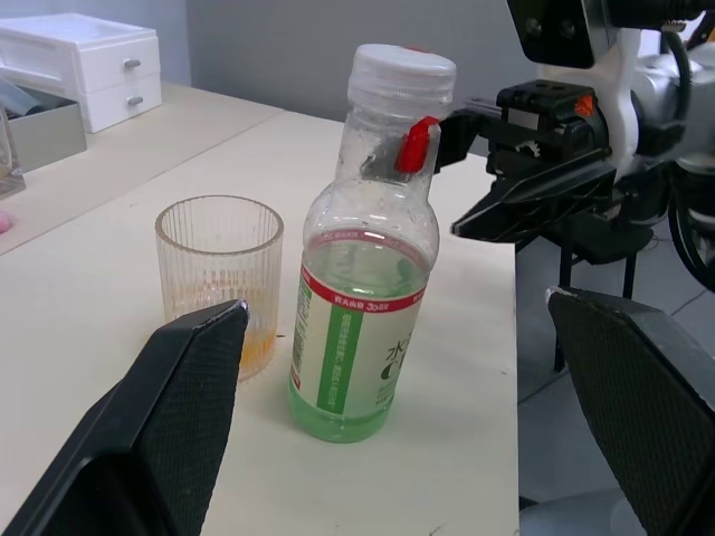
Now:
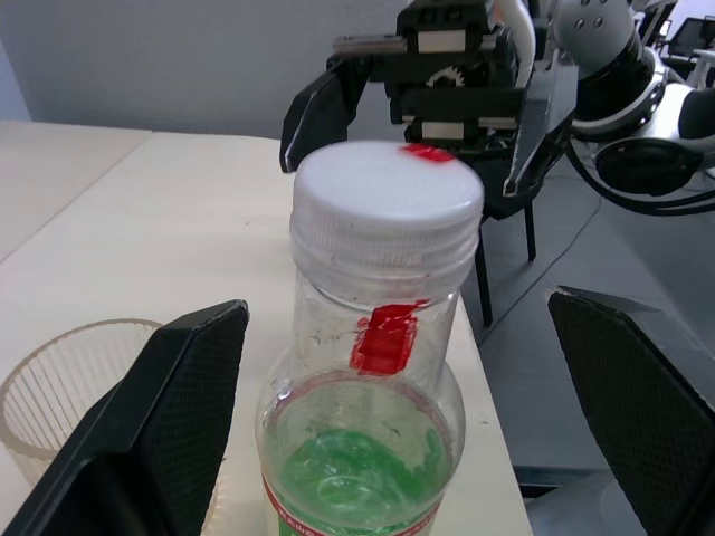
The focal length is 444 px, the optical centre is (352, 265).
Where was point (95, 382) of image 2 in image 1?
[213, 237]
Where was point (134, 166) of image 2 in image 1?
[264, 131]
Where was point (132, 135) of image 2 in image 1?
[267, 108]
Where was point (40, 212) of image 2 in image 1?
[188, 149]
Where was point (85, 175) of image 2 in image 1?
[225, 130]
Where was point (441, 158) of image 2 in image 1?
moved
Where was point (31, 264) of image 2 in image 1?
[175, 181]
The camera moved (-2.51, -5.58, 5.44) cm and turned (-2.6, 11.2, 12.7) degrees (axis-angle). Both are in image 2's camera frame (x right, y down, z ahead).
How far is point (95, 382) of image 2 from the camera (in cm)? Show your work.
Same point in image 1: (213, 237)
Lens distortion: small
Corrected for the turn = (213, 237) rotated by (2.6, -11.2, -12.7) degrees = (105, 258)
Parallax in y = 258 - 382 = -124 px
Pixels from centre = 258 - 265 = -7 px
Depth = (focal length * move down - pixels from centre * move ahead) / parallax = (444 * (-5.58) - (-7) * 5.44) / (-124) = (-2477.52 - (-38.08)) / (-124) = -2439.44 / (-124) = 19.7 cm
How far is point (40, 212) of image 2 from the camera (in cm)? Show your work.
Same point in image 1: (188, 149)
Lens distortion: small
Corrected for the turn = (188, 149) rotated by (2.6, -11.2, -12.7) degrees = (50, 168)
Parallax in y = 168 - 212 = -44 px
Pixels from centre = 168 - 265 = -97 px
Depth = (focal length * move down - pixels from centre * move ahead) / parallax = (444 * (-5.58) - (-97) * 5.44) / (-44) = (-2477.52 - (-527.68)) / (-44) = -1949.84 / (-44) = 44.3 cm
